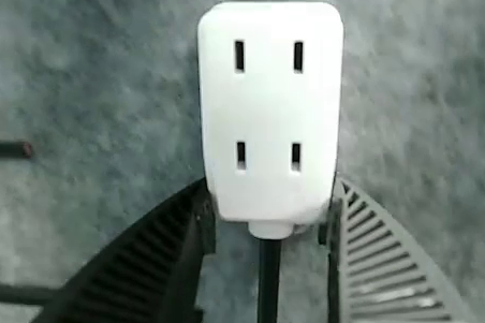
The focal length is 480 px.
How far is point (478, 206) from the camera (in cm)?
11.7
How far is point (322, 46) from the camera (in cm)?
10.2
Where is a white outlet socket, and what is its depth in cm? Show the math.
Position in the image: (270, 108)
Opposite edges: (270, 2), (270, 238)
Span in the image = 238 − 2 = 236 px
Physical span ≈ 5.6 cm
Depth = focal length × physical span / span in the image = 480 × 5.6 / 236 = 11.4 cm
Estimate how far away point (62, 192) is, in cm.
13.5
